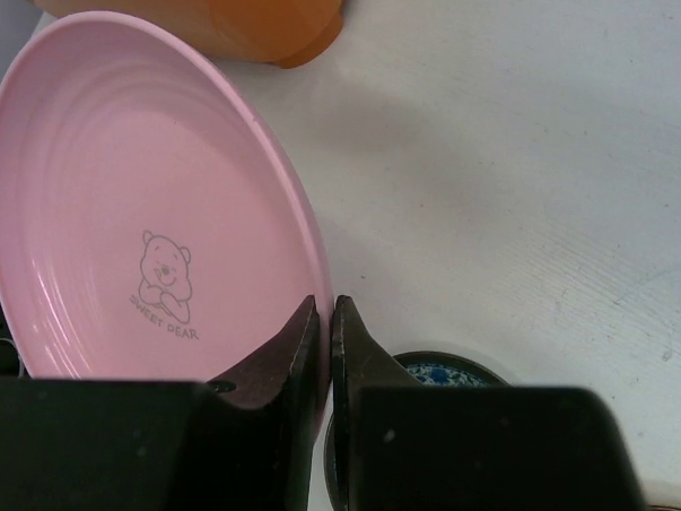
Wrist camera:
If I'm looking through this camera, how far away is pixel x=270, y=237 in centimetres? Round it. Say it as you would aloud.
Sixteen centimetres
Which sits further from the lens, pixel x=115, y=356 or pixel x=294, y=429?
Pixel x=115, y=356
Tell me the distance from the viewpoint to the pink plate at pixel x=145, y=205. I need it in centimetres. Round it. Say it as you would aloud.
Nineteen centimetres
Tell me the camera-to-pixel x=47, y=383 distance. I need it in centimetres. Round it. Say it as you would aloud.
Three centimetres
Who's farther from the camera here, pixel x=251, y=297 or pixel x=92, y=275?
Pixel x=92, y=275
